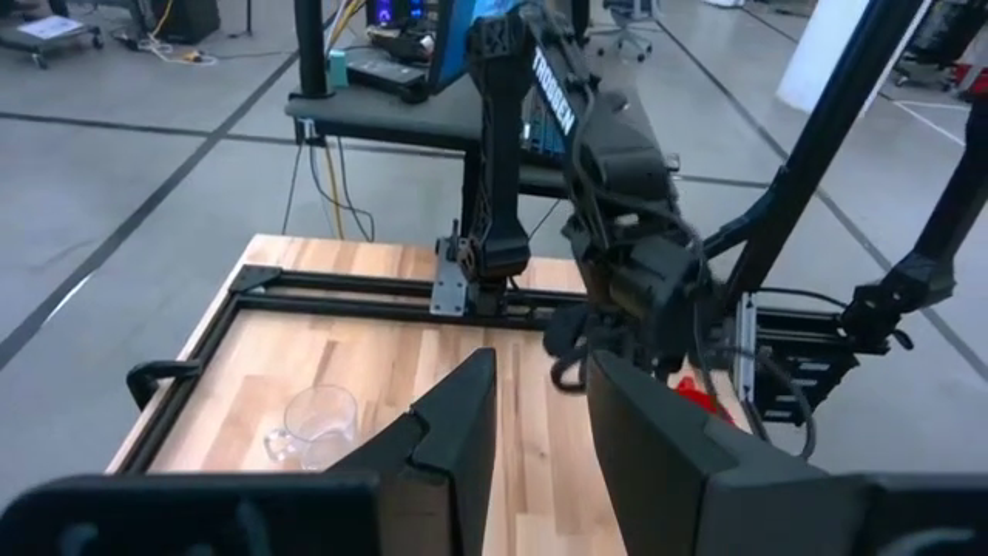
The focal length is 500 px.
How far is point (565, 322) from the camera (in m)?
0.541
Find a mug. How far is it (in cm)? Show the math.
Location: (314, 439)
Edge pixels: (281, 427), (355, 427)
Span in pixels = 355 - 281 = 74 px
Physical span ~ 8.7 cm
Distance = focal length * physical span / span in pixels = 500 * 8.7 / 74 = 58.8 cm
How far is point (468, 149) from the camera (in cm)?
94.5
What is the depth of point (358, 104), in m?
0.967
